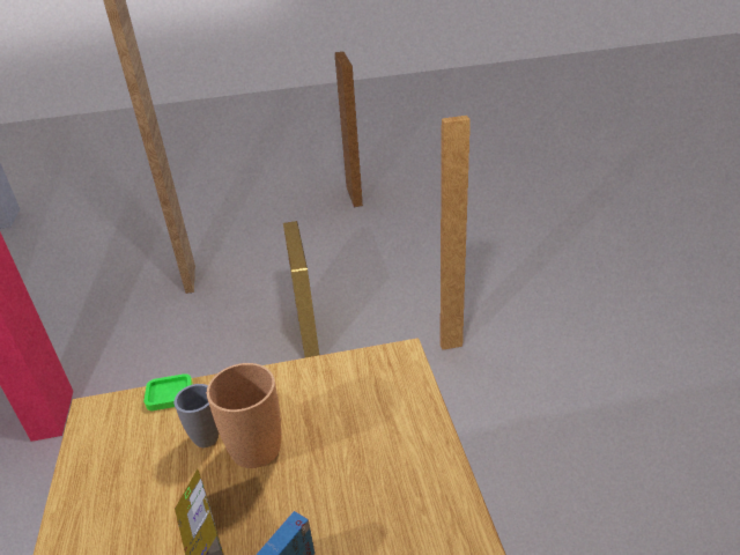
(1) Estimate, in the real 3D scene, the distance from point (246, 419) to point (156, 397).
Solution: 28.4 centimeters.
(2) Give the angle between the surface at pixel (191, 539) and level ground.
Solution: 53 deg.
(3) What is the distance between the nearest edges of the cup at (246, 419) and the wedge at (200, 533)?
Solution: 5.7 centimeters.
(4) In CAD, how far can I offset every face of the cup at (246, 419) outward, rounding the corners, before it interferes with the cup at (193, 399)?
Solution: 0.8 centimeters.
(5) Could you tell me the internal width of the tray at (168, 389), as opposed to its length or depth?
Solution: 5.2 centimeters.
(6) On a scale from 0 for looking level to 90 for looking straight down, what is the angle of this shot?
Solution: 35 deg.
